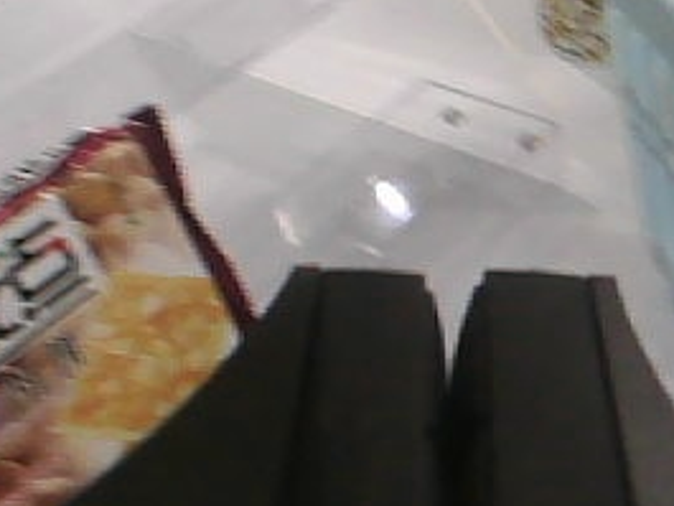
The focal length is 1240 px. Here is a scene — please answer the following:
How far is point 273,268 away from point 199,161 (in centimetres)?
10.3

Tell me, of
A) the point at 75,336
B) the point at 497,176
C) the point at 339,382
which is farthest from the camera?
the point at 497,176

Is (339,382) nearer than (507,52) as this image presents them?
Yes

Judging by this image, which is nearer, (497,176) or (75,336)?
(75,336)

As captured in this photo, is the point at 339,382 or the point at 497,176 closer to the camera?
the point at 339,382

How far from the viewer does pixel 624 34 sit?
0.421 metres

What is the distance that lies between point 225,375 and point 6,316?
0.315 m

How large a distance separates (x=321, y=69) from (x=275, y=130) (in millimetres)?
58

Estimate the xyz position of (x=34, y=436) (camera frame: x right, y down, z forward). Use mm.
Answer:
(-91, 54, 405)

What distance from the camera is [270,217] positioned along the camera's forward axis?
23.04 inches

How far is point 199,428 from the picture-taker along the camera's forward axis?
8.7 cm

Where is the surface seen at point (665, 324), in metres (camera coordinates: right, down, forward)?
(0.127, 0.028, 0.484)

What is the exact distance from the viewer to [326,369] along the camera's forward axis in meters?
0.098

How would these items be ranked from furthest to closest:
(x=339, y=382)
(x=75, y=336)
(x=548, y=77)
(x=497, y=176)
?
(x=548, y=77) → (x=497, y=176) → (x=75, y=336) → (x=339, y=382)

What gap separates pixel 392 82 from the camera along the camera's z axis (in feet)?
2.161

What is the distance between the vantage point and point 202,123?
26.05 inches

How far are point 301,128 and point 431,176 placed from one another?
0.087 metres

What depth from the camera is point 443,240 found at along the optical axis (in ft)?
1.802

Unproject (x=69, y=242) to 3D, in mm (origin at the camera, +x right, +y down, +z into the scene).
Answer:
(-84, -4, 408)

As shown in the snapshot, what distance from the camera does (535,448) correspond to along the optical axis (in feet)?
0.288

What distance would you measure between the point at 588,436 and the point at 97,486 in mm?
33

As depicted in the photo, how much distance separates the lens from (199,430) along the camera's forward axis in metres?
0.087

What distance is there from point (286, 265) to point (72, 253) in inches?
6.25
